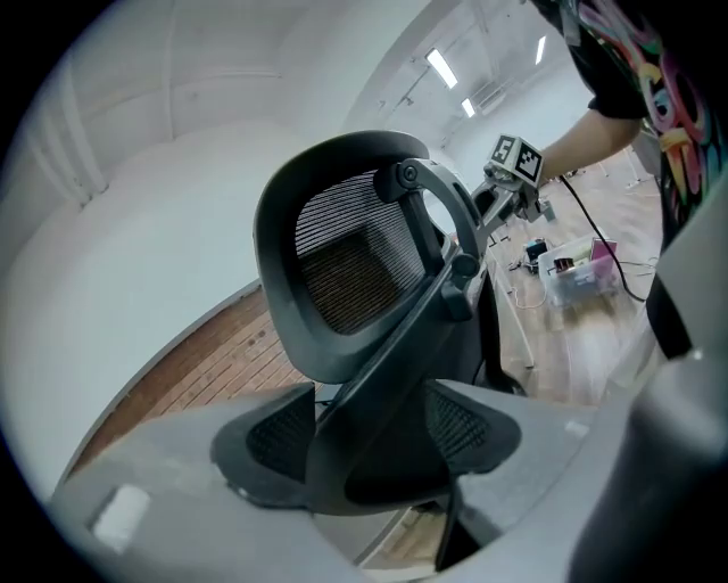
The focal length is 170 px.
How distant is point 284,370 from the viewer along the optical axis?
0.798 meters

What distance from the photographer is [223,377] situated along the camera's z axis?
631 mm

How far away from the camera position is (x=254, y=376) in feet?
2.338

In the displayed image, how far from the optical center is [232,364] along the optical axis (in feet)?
2.210

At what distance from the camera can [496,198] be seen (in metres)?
0.256

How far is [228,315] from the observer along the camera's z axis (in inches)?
28.51

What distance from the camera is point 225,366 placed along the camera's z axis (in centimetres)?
65.4

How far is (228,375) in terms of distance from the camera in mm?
647

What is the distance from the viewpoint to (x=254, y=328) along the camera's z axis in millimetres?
782
